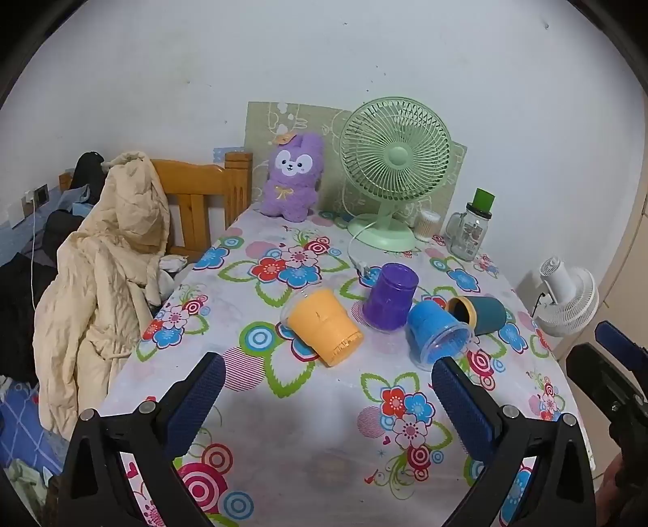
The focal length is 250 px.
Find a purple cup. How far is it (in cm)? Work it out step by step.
Pixel: (385, 310)
Opposite edges: (376, 328), (407, 267)
Size in the image = √((407 − 376)² + (328 − 267)²) = 68 px
True size ≈ 9.3 cm
Distance = focal length × true size ÷ size in the image = 250 × 9.3 ÷ 68 = 34.2 cm
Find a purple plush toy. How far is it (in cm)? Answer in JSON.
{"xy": [295, 165], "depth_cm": 52.9}
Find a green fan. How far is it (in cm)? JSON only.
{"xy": [395, 143], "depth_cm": 37.3}
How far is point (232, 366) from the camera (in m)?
0.257
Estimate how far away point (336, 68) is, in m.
0.442
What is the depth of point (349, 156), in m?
0.420
